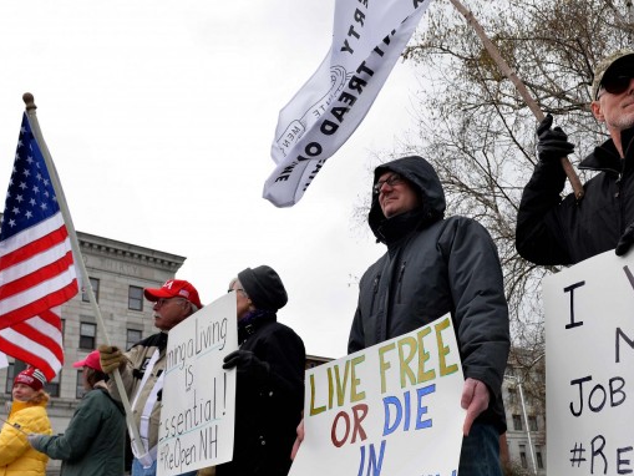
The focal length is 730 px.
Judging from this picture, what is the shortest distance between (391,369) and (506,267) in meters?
12.3

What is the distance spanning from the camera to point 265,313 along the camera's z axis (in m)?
4.02

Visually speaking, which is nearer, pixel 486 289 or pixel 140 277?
pixel 486 289

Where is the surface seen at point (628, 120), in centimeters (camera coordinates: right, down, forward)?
(113, -43, 259)

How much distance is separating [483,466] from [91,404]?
11.2 ft

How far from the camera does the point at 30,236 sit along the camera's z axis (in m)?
5.16

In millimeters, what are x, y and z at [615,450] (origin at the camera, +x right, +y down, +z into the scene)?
(945, 672, 2252)

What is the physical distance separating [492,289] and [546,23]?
1251 cm

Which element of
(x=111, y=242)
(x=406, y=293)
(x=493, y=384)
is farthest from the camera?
(x=111, y=242)

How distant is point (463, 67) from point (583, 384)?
531 inches

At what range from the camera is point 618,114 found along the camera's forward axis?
2.64 m

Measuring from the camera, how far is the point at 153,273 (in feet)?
160

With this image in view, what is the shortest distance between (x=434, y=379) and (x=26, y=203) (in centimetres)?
367

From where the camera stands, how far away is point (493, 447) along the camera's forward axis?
102 inches

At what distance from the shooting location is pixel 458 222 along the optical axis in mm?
2965

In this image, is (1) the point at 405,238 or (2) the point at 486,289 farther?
(1) the point at 405,238

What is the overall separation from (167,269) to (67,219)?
45.8 meters

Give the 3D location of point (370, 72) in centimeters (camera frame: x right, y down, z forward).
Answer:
(29, -90, 399)

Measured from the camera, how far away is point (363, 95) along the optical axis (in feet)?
13.1

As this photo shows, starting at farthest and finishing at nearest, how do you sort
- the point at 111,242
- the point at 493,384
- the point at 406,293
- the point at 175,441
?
the point at 111,242, the point at 175,441, the point at 406,293, the point at 493,384

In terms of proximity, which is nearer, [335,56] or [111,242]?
[335,56]

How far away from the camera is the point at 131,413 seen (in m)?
4.38

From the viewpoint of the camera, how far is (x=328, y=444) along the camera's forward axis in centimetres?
294
